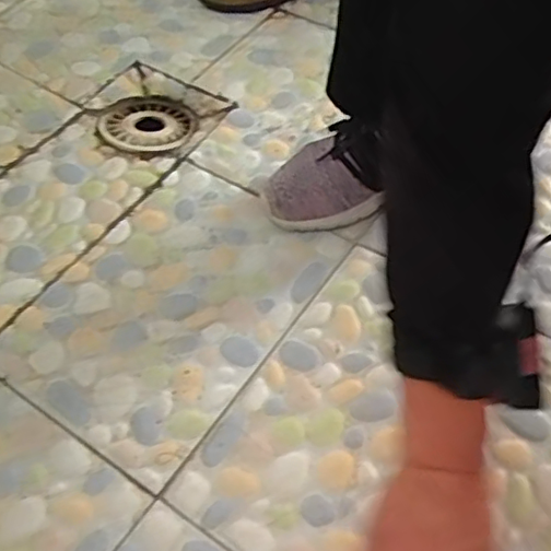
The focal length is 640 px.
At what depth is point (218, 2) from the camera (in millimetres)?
868

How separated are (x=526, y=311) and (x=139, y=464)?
31.3cm

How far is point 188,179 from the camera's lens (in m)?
0.704

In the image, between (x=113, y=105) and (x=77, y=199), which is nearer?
(x=77, y=199)

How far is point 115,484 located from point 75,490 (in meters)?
0.031

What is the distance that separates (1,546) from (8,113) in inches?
20.25

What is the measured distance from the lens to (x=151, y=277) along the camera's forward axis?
2.030ft

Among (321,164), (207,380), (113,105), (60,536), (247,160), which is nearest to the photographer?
(60,536)

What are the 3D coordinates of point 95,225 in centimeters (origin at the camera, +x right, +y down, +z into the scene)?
(-18.7, -5.2, 66.8)

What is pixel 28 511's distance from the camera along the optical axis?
48.9 cm

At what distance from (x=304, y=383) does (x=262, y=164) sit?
26.7 centimetres

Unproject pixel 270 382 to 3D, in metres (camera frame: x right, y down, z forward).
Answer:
(-0.004, 0.091, 0.549)

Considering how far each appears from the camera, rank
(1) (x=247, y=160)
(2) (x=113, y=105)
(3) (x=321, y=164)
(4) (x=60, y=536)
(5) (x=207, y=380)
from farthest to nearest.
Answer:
1. (2) (x=113, y=105)
2. (1) (x=247, y=160)
3. (3) (x=321, y=164)
4. (5) (x=207, y=380)
5. (4) (x=60, y=536)

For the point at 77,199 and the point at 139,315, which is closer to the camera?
the point at 139,315

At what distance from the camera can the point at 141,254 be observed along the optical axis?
25.02 inches

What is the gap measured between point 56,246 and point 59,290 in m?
0.056

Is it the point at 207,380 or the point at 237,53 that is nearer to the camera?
the point at 207,380

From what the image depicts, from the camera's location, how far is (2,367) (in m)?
0.564

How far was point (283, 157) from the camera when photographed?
2.341 feet

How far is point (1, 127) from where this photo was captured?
758mm

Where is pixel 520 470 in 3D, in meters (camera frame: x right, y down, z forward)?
(0.189, 0.150, 0.497)

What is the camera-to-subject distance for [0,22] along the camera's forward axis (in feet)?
2.937

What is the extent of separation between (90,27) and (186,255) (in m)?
0.437
